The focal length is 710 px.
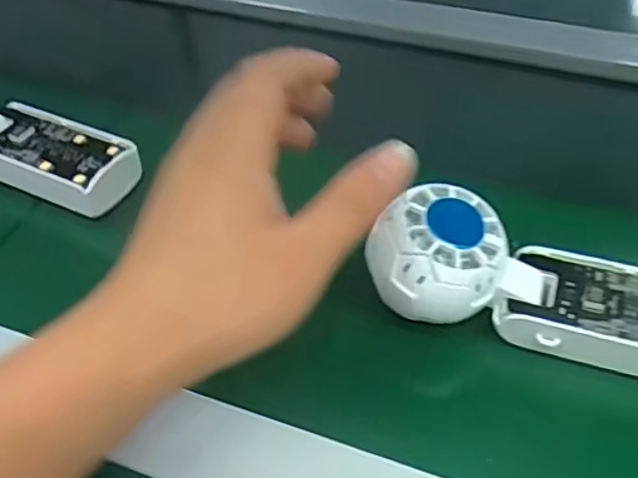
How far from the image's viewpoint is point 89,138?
0.41m

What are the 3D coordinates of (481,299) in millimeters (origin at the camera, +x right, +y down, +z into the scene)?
(73, 27, 312)

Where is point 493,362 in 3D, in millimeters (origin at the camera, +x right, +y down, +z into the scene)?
(89, 63, 356)

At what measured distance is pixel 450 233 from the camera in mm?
309

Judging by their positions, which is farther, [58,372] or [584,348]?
[584,348]

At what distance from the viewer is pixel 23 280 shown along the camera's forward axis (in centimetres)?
42.7

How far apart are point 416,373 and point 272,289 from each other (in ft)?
0.43

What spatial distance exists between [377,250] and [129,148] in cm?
17.2

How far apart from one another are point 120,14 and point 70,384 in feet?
1.76

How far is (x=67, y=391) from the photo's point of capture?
24.1 centimetres

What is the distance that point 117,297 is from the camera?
0.862ft

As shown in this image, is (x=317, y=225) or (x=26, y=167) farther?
(x=26, y=167)

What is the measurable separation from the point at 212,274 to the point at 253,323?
0.02 metres

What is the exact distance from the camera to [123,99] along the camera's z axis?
724 mm

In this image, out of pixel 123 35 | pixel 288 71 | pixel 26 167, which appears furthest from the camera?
pixel 123 35

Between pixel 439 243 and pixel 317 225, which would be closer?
pixel 317 225

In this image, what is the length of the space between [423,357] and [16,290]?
241 millimetres

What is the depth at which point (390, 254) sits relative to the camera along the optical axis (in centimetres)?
30.9

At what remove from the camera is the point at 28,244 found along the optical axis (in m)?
0.43

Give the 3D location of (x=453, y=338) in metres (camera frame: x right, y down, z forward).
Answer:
(0.067, 0.050, 0.351)

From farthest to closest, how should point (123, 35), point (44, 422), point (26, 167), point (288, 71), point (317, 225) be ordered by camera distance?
point (123, 35)
point (26, 167)
point (288, 71)
point (317, 225)
point (44, 422)

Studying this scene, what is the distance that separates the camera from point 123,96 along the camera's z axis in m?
0.72
